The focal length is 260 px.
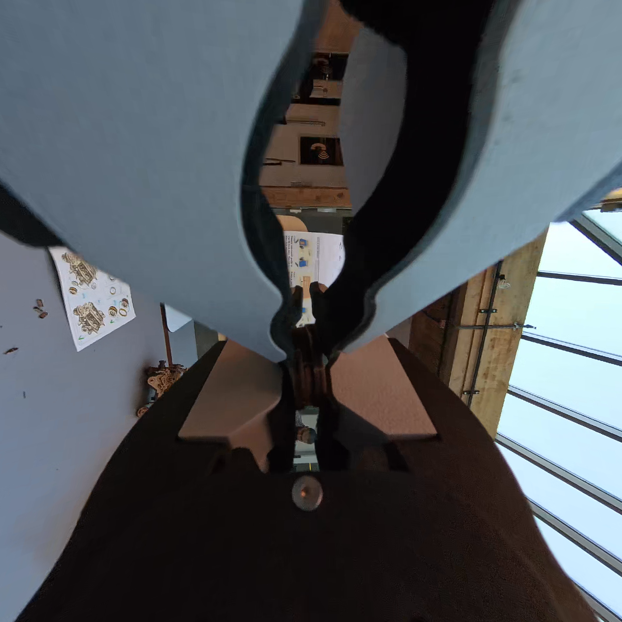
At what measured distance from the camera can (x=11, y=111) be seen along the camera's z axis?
21 mm

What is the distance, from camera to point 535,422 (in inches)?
141.63

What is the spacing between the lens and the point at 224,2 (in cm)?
1.8

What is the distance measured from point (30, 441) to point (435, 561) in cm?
44.6

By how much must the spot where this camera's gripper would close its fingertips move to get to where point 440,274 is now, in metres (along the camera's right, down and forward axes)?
(0.024, 0.007, -0.109)

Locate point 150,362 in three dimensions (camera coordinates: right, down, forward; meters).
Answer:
(-0.340, 0.109, 0.553)

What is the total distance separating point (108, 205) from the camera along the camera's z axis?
1.00 inches

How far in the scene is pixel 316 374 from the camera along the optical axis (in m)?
0.08

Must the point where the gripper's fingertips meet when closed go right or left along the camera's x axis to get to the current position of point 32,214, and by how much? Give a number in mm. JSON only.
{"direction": "left", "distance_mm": 25}

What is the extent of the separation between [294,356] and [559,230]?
432.1cm

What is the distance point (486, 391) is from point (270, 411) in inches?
176.24

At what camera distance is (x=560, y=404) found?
11.052ft

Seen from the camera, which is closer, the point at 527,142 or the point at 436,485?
the point at 527,142

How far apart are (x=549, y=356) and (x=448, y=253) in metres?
4.53

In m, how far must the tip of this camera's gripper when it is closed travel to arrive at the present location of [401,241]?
0.12

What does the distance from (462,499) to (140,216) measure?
7.2 centimetres

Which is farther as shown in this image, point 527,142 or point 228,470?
point 228,470

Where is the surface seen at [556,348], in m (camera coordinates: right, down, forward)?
(3.038, 0.460, 3.235)

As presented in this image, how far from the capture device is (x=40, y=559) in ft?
1.03

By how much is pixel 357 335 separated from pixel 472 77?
4.6 cm

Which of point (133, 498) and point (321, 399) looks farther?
point (321, 399)

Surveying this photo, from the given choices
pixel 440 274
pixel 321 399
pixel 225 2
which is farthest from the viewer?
pixel 321 399

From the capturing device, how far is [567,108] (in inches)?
0.95

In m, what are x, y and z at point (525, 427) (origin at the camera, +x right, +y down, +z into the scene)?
(3.053, 1.664, 3.718)

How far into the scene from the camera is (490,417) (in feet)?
12.39

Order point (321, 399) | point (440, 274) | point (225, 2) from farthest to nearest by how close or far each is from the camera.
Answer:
point (321, 399), point (440, 274), point (225, 2)
